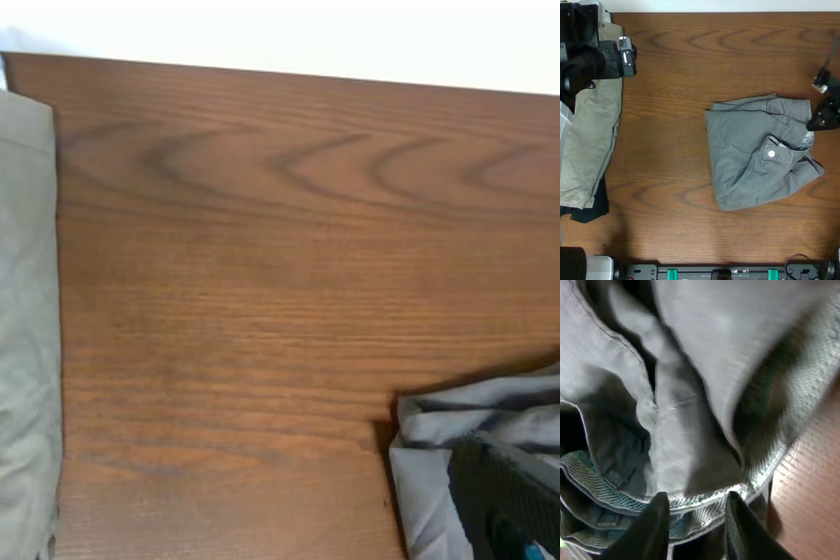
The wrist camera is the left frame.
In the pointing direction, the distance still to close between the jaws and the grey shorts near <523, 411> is 0.249 metres.
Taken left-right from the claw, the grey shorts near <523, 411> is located 0.248 metres right.
